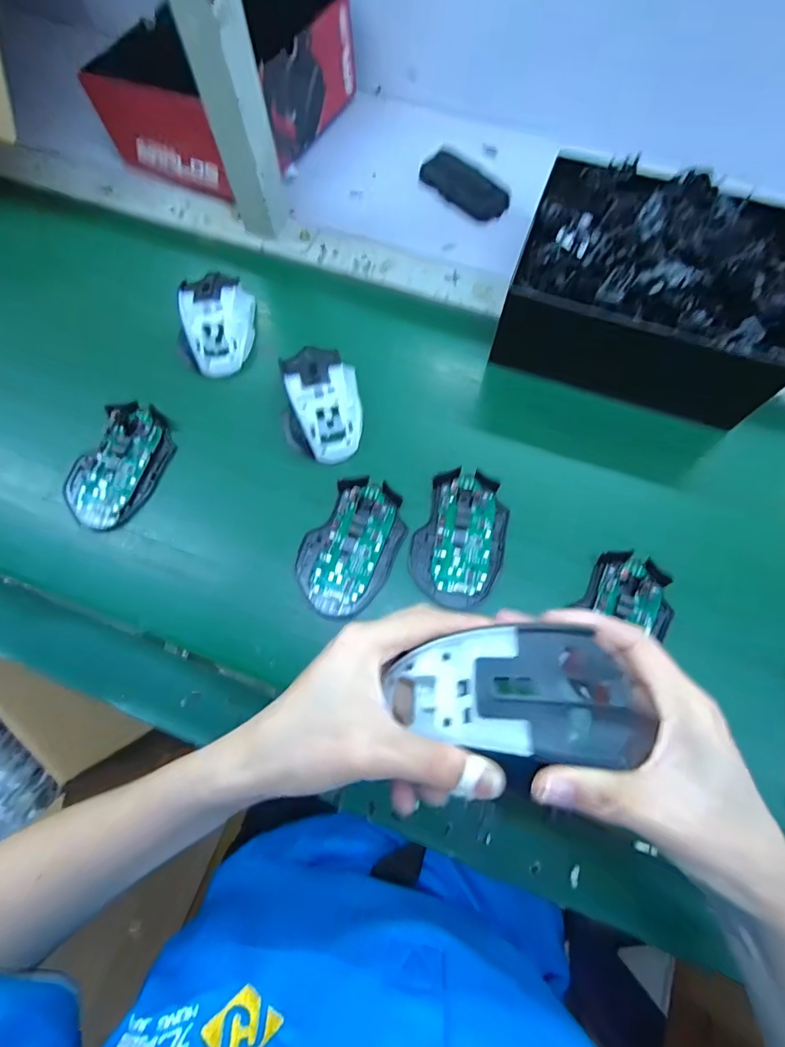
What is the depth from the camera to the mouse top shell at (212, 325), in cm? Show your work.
Opposite edges: (216, 272), (216, 379)
True size across the line of sight ≈ 10.3 cm
Apparent size = 379 − 272 = 107 px
Focal length ≈ 470 px
Depth = focal length × true size / apparent size = 470 × 10.3 / 107 = 45.2 cm
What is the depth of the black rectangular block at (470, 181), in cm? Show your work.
Opposite edges: (426, 159), (503, 214)
True size across the line of sight ≈ 10.7 cm
Apparent size = √((503 − 426)² + (214 − 159)²) = 95 px
Depth = focal length × true size / apparent size = 470 × 10.7 / 95 = 52.9 cm
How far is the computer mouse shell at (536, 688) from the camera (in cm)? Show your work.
Opposite edges: (382, 681), (650, 703)
True size across the line of sight ≈ 11.9 cm
Apparent size = √((650 − 382)² + (703 − 681)²) = 269 px
Depth = focal length × true size / apparent size = 470 × 11.9 / 269 = 20.8 cm
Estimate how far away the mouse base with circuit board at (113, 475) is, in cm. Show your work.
Opposite edges: (153, 406), (85, 528)
True size across the line of sight ≈ 12.3 cm
Apparent size = √((153 − 85)² + (528 − 406)²) = 140 px
Depth = focal length × true size / apparent size = 470 × 12.3 / 140 = 41.3 cm
